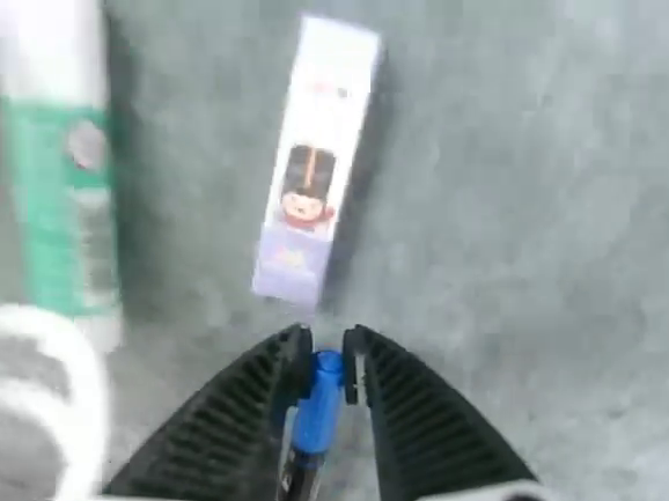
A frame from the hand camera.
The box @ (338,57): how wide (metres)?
around 0.016 m
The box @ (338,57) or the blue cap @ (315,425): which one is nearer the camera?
the box
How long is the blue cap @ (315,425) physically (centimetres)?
around 2.7 cm
